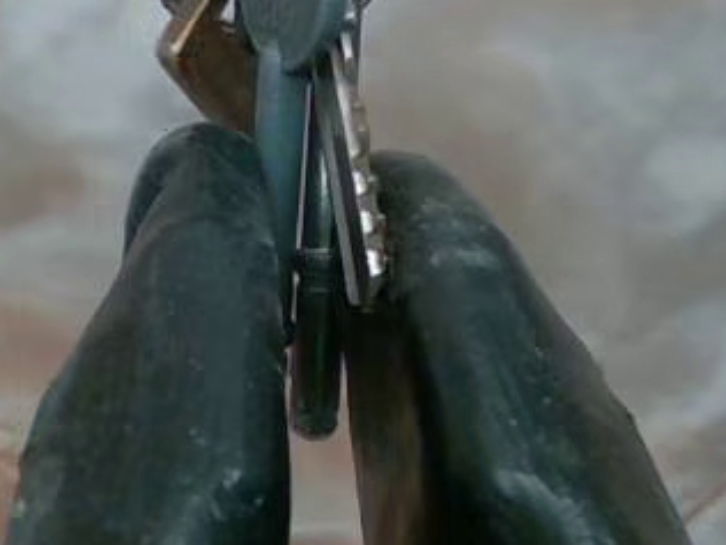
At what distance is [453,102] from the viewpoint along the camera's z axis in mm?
223

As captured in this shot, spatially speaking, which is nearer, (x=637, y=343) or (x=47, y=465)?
(x=47, y=465)

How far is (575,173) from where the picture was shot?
23.9 centimetres

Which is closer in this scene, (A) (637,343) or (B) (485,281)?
(B) (485,281)

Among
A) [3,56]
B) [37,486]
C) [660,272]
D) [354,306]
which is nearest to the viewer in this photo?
[37,486]

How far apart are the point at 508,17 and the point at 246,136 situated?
137mm

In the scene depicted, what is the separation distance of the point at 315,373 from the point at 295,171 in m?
0.019

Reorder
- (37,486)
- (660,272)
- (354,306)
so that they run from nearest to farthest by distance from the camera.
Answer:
(37,486) → (354,306) → (660,272)

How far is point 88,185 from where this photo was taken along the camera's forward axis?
0.225 m

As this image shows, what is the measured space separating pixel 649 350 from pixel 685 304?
18 mm

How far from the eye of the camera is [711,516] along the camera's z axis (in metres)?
0.326

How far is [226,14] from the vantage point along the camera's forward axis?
9.6 centimetres

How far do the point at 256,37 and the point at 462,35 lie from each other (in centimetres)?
13.2

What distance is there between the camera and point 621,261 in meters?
0.258

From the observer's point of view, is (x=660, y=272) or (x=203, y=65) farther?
(x=660, y=272)

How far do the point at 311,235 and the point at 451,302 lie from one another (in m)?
0.020

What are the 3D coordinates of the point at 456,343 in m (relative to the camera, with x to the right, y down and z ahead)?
(0.006, 0.005, 0.067)

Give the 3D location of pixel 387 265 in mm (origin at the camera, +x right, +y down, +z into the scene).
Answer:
(2, -1, 77)

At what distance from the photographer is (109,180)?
0.225 meters

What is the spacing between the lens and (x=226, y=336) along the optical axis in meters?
0.063

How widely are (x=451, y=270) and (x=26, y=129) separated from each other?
0.170 m

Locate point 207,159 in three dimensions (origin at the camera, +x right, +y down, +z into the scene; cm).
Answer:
(-1.4, -1.0, 8.2)

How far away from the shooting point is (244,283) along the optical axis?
0.221 feet
